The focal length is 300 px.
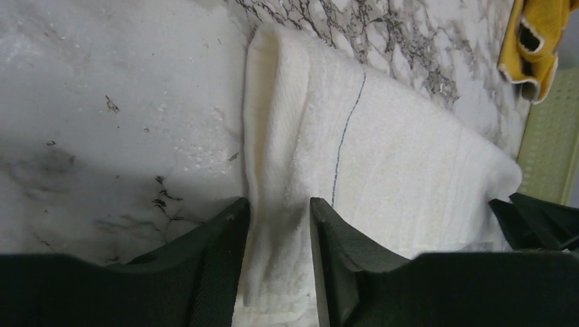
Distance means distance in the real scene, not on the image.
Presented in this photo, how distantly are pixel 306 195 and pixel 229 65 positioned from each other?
7.6cm

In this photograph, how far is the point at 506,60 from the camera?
0.41 m

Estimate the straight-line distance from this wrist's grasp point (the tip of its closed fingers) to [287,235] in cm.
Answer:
2.0

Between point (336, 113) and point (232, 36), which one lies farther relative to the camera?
point (336, 113)

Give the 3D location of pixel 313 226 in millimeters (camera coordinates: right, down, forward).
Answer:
(10, 27, 136)

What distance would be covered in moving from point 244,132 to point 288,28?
54 millimetres

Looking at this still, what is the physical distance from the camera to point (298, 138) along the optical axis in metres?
0.15

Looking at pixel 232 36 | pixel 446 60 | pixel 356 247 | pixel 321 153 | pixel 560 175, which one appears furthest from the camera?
pixel 560 175

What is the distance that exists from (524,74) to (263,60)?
512mm

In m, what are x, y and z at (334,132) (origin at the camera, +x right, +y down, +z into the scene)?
(0.025, -0.020, 0.174)

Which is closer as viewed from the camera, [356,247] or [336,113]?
[356,247]

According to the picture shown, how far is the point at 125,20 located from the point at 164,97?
29 millimetres

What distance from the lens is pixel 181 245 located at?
8.6cm

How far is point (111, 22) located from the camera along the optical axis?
0.328 feet

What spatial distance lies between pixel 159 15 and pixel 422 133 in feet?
0.72

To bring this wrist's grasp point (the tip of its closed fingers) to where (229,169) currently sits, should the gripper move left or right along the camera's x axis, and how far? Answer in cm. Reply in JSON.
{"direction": "left", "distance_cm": 2.3}

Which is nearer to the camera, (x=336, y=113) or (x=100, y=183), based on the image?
(x=100, y=183)

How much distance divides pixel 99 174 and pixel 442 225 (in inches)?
13.13

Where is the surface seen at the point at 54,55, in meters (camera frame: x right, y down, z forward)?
(-0.074, -0.035, 0.092)

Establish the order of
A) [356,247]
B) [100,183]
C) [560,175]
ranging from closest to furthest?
1. [356,247]
2. [100,183]
3. [560,175]

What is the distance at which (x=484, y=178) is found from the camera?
1.355ft

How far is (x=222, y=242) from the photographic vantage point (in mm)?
98

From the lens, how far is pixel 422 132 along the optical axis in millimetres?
253

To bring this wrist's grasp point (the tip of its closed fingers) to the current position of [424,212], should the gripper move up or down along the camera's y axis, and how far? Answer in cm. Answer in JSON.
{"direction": "down", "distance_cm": 2.7}

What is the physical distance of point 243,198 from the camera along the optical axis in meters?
0.15

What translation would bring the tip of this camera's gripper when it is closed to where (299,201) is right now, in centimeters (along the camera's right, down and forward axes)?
(1.1, 0.0, 0.8)

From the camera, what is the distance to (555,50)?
44.6 cm
